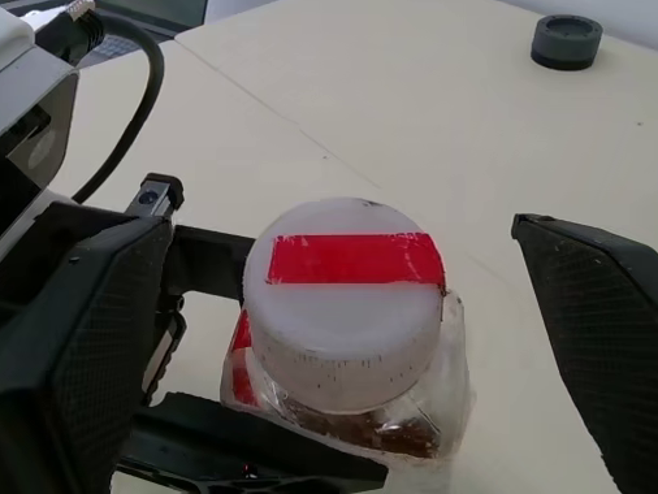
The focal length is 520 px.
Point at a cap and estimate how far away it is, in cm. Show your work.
Location: (343, 294)
Edges: (343, 198), (343, 412)
Apparent size = 412 - 198 = 214 px
Real size ~ 4.3 cm
Distance = focal length * real size / apparent size = 520 * 4.3 / 214 = 10.4 cm
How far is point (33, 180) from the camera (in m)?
0.131
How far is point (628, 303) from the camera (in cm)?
7.0
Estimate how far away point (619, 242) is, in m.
0.079
